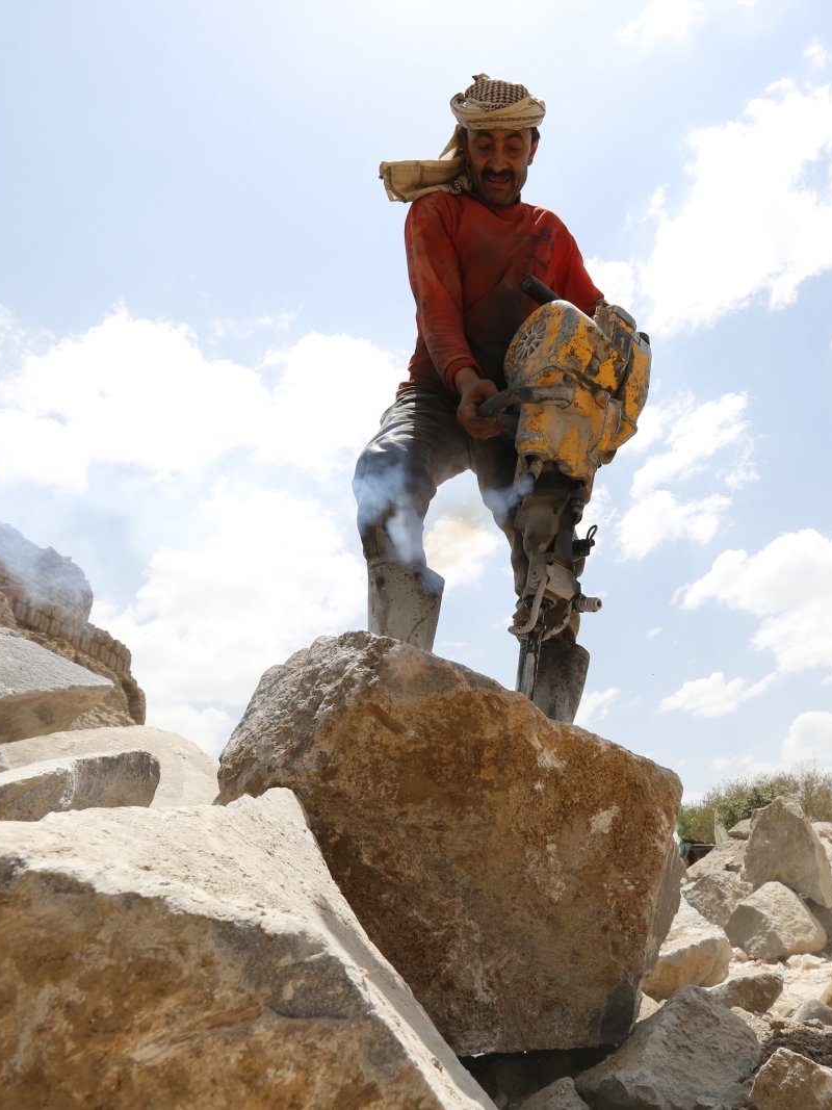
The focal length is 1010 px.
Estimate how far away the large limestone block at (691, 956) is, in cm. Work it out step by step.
Opposite edges: (699, 913), (656, 1000)
True size ≈ 30.8 cm
Size in the image = √((699 - 656)² + (1000 - 913)²) = 97 px
Depth = focal length × true size / size in the image = 1010 × 30.8 / 97 = 320.7 cm
